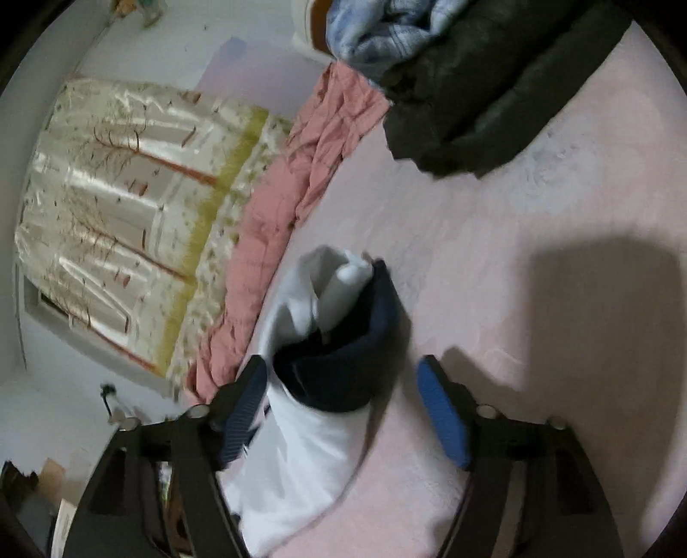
does the dark garment at <485, 94> sit further than 0.06m away from the lens yes
Camera distance of the surface at <396, 376>? Round it. It's about 0.16m away.
What's the as-the-crow-flies distance from the surface at <536, 169> to the dark garment at <485, 94>? Round it. Straight line: 0.05m.
Give the depth of the surface at <506, 132> relative to the camera. Round it. 0.11m.
How far off is the surface at <167, 318> from the surface at <396, 376>? Round it. Roughly 1.40m in a straight line.
the depth at the surface at <434, 296>? Round it. Depth: 0.16m.
What's the length of the vector from the surface at <506, 132> to the surface at <404, 202>? Round it. Looks like 0.14m.
